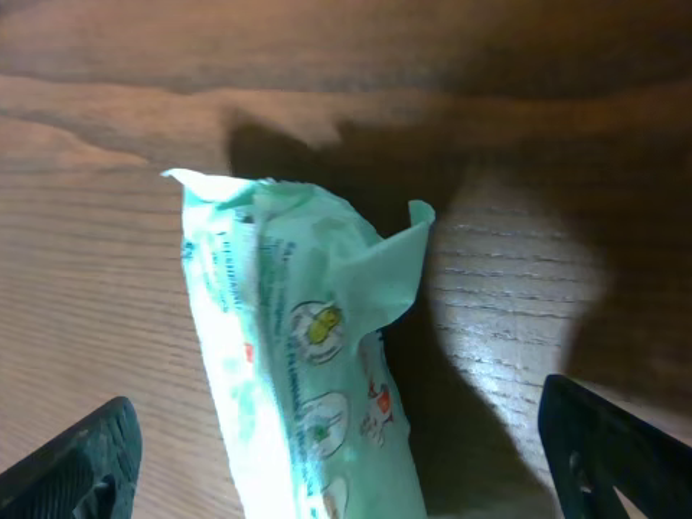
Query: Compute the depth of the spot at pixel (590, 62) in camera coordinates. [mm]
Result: 90 millimeters
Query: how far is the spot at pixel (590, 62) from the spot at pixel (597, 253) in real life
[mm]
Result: 37 millimeters
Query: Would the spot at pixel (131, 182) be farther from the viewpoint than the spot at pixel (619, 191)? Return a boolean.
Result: true
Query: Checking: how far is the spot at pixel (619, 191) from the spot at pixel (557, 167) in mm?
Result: 12 millimeters
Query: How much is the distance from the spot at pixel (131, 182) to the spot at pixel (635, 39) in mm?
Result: 137 millimeters
